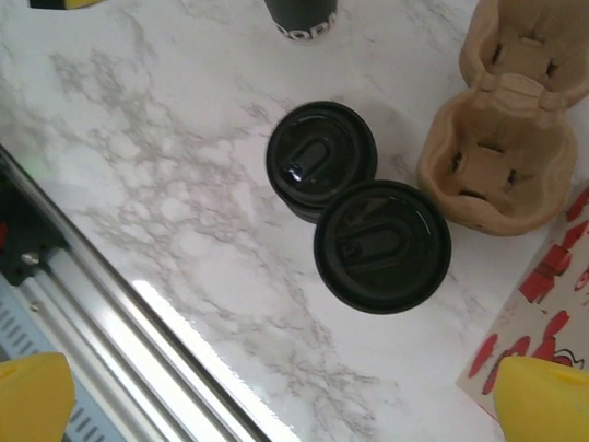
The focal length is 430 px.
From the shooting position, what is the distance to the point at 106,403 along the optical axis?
1.315 feet

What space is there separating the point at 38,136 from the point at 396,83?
392mm

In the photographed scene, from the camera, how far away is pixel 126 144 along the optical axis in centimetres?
45.0

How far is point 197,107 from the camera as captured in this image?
44.7 cm

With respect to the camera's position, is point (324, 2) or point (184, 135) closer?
point (324, 2)

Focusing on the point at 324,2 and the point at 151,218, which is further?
the point at 151,218

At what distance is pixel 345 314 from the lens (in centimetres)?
38.6

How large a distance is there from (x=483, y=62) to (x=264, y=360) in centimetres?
32.3

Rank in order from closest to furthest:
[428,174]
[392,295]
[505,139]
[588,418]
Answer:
[588,418] < [392,295] < [428,174] < [505,139]

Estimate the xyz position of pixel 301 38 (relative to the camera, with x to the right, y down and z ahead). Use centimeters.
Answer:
(0.7, -18.3, 42.7)

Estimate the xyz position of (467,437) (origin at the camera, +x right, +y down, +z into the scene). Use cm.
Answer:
(14.0, 17.5, 35.5)

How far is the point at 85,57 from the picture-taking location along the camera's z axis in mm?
480

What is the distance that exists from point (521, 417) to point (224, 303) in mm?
338

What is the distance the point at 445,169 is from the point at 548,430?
0.996ft

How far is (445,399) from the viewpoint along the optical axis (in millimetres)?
362

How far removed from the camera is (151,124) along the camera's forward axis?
1.478 ft

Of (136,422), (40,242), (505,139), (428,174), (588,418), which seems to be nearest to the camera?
(588,418)

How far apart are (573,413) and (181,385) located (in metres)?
0.375

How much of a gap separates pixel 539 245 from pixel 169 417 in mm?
360

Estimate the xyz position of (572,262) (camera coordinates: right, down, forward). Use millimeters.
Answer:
(187, 28, 294)

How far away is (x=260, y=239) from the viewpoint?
0.410 metres

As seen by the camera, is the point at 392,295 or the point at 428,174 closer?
the point at 392,295

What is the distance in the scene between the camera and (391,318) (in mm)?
380
